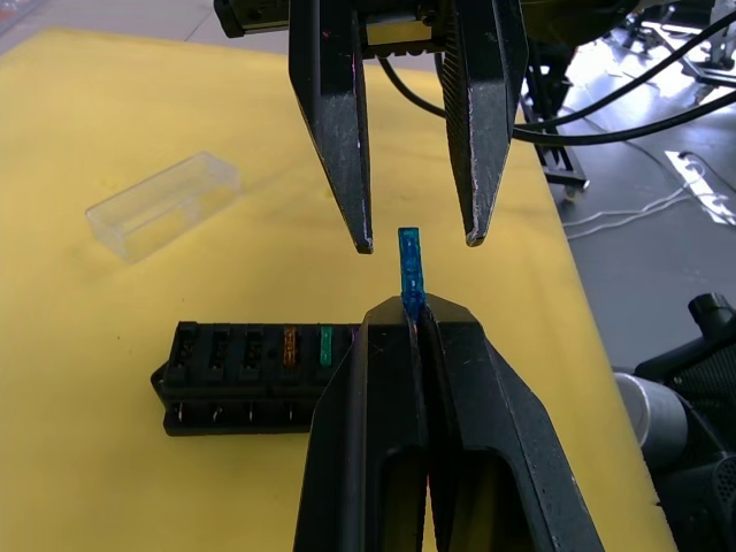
From the camera's viewpoint, the farther of pixel 579,413 and pixel 638,508 is pixel 579,413.
Between pixel 515,380 and pixel 638,508, the distance is 7.3 in.
The estimated depth of pixel 685,510 from the camera is 11.8 in.
Between pixel 700,520 and pixel 237,439, the one closer to the camera is pixel 237,439.
From the viewpoint of this photo, pixel 77,261 is 10.4 in away.
Pixel 515,380 sits 2.7 in from the camera.
